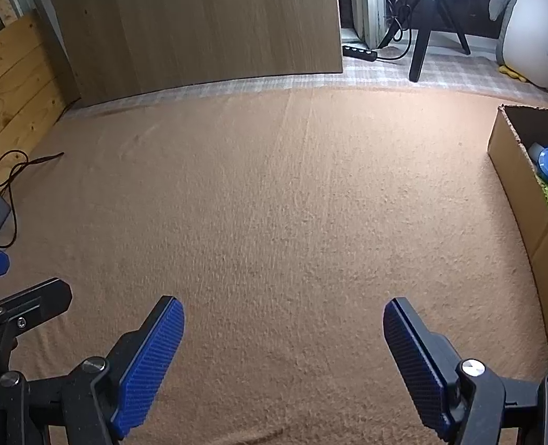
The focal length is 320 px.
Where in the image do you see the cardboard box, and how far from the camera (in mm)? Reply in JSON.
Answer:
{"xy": [520, 187], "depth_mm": 235}

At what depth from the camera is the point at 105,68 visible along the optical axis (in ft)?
1.737

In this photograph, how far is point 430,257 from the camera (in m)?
0.252

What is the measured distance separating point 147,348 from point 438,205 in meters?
0.284

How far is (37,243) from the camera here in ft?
1.177

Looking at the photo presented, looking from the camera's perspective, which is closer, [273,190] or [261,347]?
[261,347]

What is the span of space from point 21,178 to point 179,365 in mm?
523

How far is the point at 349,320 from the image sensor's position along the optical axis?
0.235m

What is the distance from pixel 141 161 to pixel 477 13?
2.148 feet

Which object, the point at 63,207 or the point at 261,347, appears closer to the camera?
the point at 261,347

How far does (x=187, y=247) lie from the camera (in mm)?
308

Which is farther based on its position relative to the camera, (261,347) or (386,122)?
(386,122)

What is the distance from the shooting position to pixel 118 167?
417mm

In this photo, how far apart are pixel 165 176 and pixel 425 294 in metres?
0.317

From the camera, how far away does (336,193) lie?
314 mm

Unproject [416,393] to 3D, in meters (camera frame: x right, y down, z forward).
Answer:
(0.040, 0.049, 0.075)

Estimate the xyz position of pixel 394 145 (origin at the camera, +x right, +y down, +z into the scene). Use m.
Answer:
(0.137, -0.087, 0.341)

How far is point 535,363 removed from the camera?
0.172 metres
